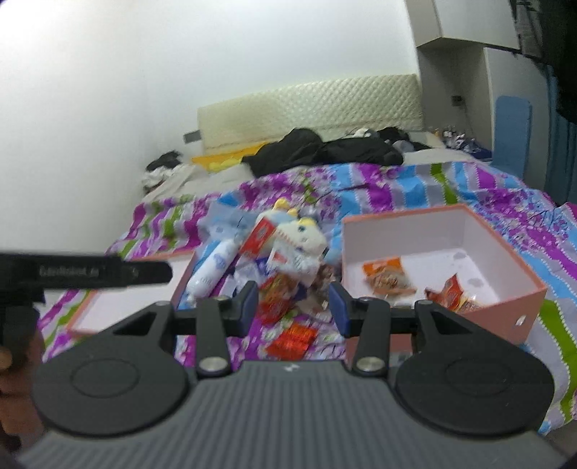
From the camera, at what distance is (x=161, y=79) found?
197.9cm

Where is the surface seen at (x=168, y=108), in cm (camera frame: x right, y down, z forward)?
(-112.8, -104.2, 209.4)

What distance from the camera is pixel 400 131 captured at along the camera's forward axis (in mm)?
1649

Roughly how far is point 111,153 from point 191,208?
120.0 cm

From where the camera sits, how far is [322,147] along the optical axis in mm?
1145

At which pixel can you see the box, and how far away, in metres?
(505, 307), 0.259 metres

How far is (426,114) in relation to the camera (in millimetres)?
1876

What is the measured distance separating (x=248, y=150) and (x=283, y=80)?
2.138 feet

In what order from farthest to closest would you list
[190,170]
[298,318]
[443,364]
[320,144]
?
[190,170], [320,144], [298,318], [443,364]

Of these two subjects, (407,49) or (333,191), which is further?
(407,49)

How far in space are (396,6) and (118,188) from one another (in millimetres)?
2636

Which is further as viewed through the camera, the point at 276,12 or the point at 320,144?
the point at 276,12

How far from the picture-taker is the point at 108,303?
606 mm

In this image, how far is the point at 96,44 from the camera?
124.4 cm

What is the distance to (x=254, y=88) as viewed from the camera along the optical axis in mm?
1985

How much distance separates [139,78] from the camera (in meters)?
1.874

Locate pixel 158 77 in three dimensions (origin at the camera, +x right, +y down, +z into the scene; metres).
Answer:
(-1.237, -1.343, 1.967)

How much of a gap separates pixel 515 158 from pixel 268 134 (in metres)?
1.861
